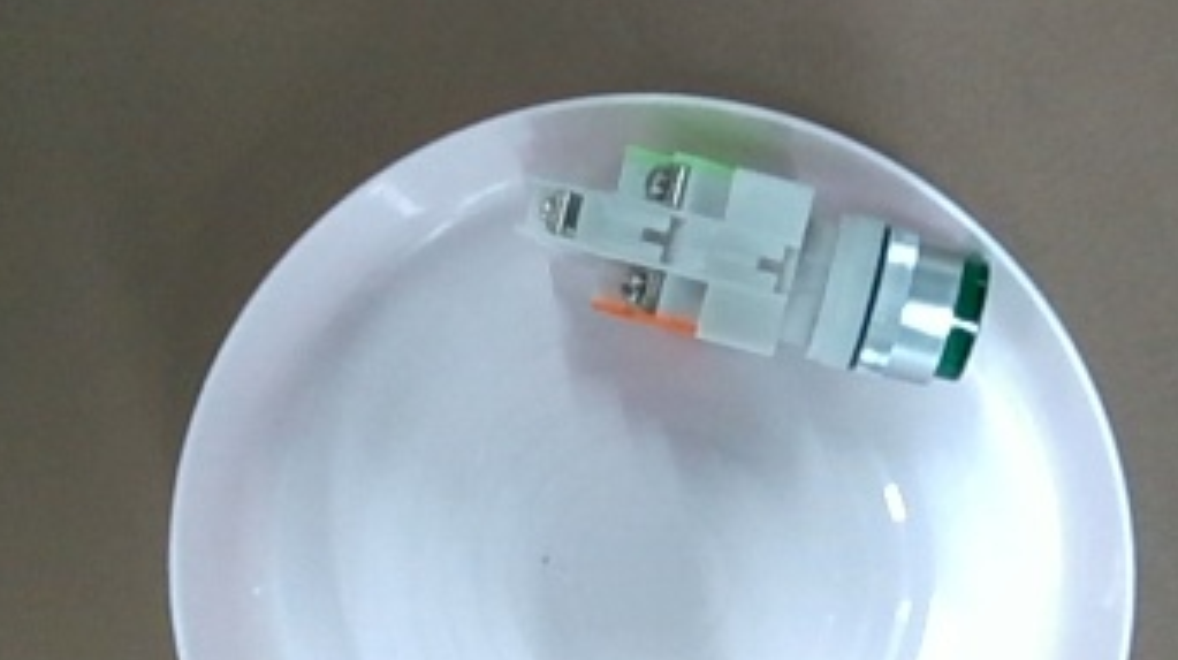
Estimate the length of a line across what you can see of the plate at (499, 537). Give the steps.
True span ≈ 18.3 cm
Edge pixels: (169, 545), (1126, 519)
Span in the image = √((1126 − 169)² + (545 − 519)²) = 957 px
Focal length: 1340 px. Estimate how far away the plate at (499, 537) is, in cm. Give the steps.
Depth = focal length × true span ÷ span in the image = 1340 × 18.3 ÷ 957 = 25.6 cm
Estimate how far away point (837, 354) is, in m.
0.238
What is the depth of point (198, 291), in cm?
26.6
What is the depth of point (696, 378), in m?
0.265
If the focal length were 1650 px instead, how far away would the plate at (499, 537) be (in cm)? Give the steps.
Depth = focal length × true span ÷ span in the image = 1650 × 18.3 ÷ 957 = 31.6 cm
